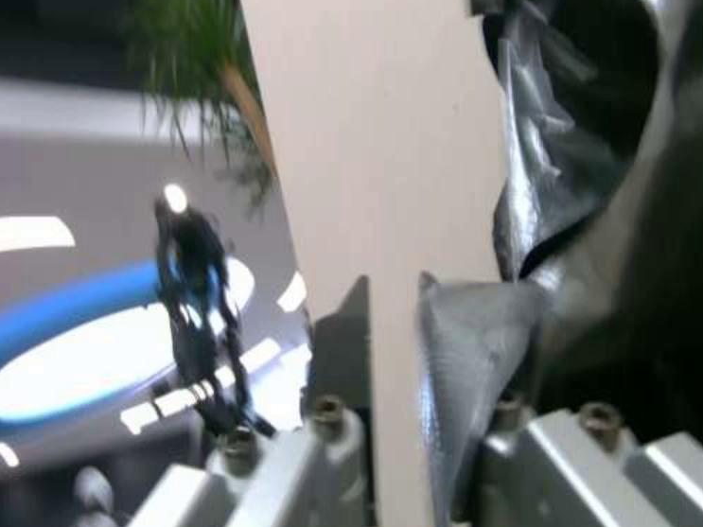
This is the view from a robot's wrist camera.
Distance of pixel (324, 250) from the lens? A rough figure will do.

Maybe 0.72 m.

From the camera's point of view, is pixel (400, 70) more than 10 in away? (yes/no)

Yes

